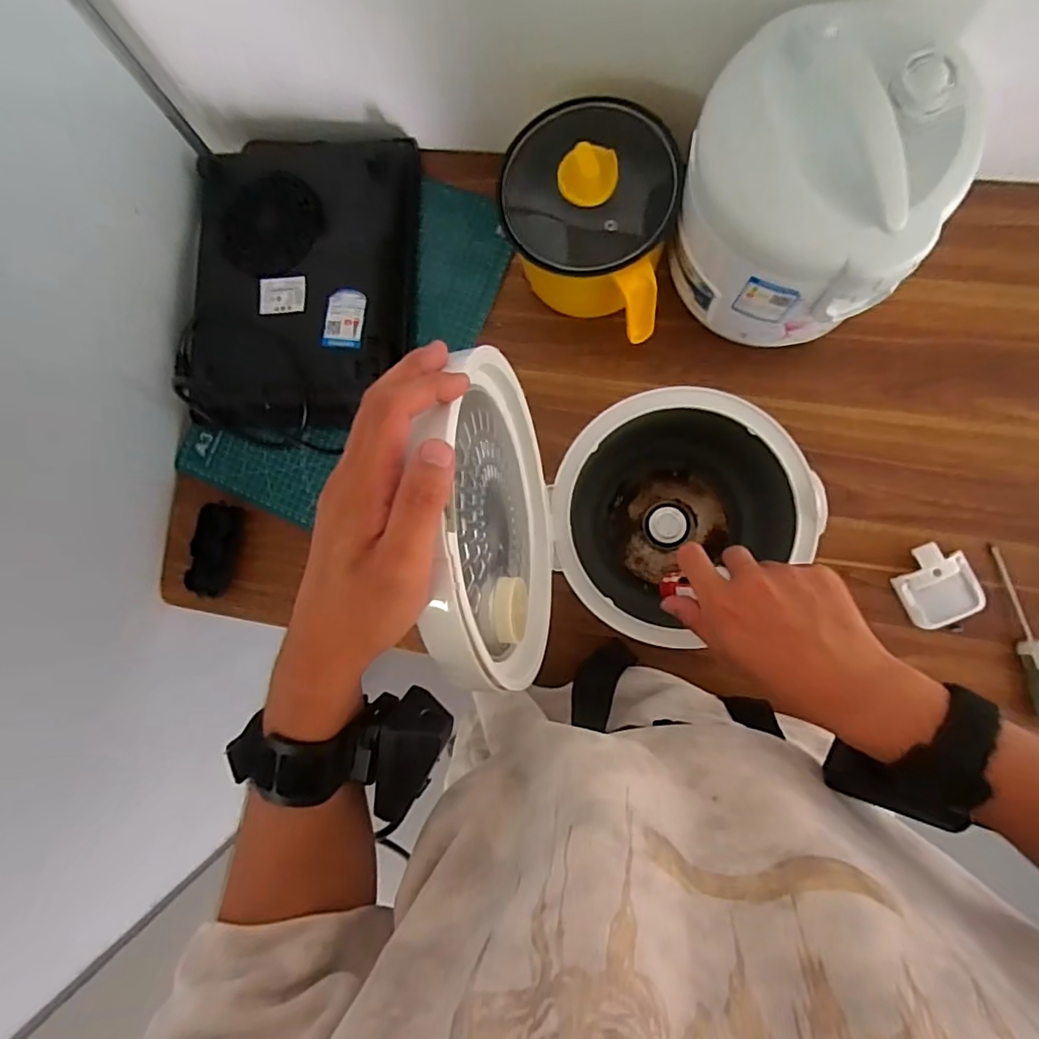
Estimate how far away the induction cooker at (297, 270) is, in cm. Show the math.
Endpoints: (297, 142), (297, 439)
Actual span ≈ 35.4 cm
Span in pixels = 439 - 142 = 297 px
Focal length ≈ 570 px
Distance = focal length · actual span / span in pixels = 570 · 35.4 / 297 = 67.9 cm
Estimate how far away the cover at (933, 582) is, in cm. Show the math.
Endpoints: (915, 547), (956, 625)
Actual span ≈ 8.9 cm
Span in pixels = √((956 - 915)² + (625 - 547)²) = 88 px
Distance = focal length · actual span / span in pixels = 570 · 8.9 / 88 = 57.6 cm
